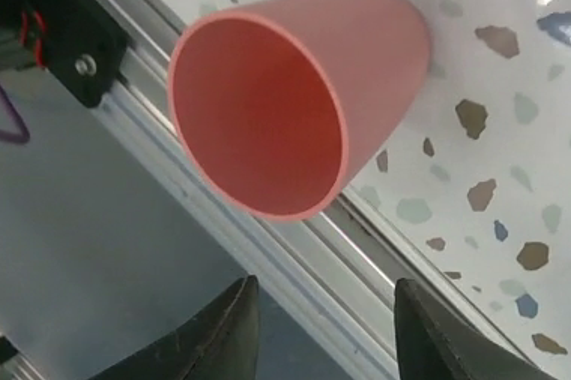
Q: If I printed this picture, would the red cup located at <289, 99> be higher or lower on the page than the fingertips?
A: Higher.
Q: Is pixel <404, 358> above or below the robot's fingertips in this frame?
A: Below.
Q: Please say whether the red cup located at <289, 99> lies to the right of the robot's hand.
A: Nope.
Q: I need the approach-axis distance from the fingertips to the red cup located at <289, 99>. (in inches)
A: 4.9 inches.
